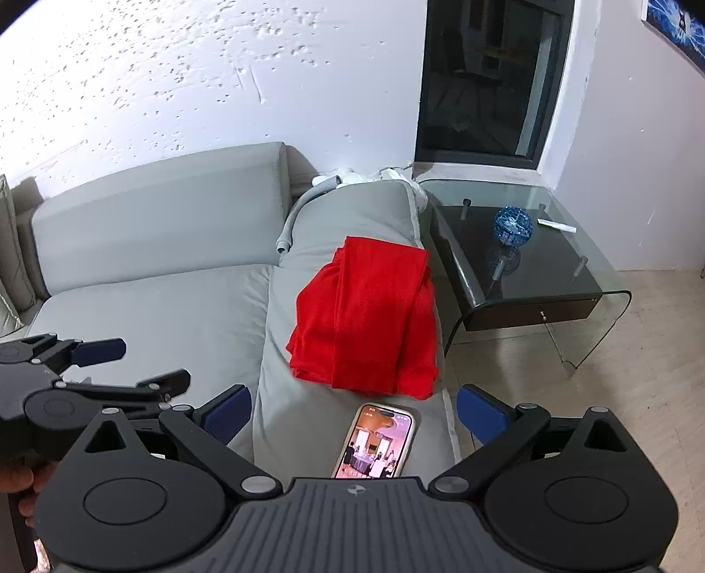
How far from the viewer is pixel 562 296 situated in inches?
24.88

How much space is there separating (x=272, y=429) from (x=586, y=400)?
969mm

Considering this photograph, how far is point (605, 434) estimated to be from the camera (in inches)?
2.55

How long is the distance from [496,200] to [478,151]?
23.4 cm

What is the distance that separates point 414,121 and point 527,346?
0.793 meters

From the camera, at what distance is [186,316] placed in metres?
0.653

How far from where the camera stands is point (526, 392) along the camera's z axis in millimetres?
872

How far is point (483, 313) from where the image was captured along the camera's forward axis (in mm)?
652

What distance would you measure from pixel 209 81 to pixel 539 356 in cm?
126.3

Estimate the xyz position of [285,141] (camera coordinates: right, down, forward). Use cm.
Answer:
(-17.5, -38.0, 79.3)

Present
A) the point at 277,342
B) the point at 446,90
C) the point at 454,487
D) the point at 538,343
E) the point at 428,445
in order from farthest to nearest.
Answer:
the point at 538,343
the point at 446,90
the point at 277,342
the point at 428,445
the point at 454,487

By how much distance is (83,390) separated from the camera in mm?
133

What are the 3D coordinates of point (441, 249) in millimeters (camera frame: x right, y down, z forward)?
(220, -92, 794)

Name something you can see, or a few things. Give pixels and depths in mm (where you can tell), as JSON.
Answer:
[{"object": "glass side table", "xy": [530, 264]}, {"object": "blue ball", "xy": [512, 224], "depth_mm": 651}, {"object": "lit phone", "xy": [375, 441], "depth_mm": 415}, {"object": "grey hose", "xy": [291, 219], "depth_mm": 773}]

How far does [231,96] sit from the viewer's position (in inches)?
26.96

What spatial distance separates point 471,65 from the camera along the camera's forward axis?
30.46 inches

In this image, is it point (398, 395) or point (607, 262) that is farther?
point (607, 262)

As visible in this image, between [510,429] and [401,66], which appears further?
[401,66]
